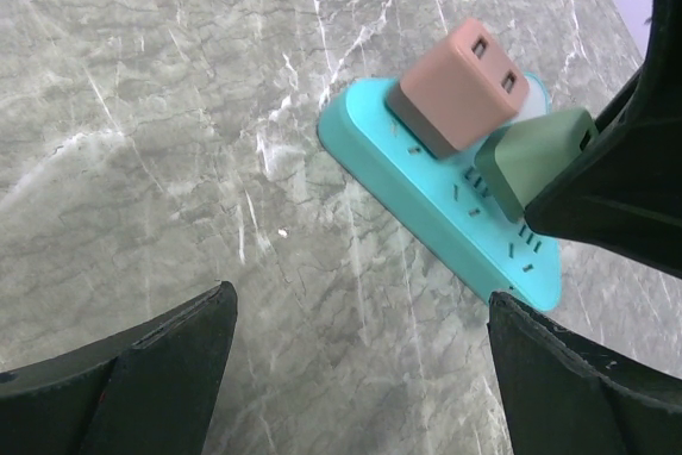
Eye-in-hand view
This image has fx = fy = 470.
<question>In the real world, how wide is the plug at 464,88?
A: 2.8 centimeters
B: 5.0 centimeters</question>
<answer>B</answer>
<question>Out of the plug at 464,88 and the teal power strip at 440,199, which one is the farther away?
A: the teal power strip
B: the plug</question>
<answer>A</answer>
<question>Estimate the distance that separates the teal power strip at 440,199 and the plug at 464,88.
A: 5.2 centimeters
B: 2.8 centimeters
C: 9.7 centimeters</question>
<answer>A</answer>
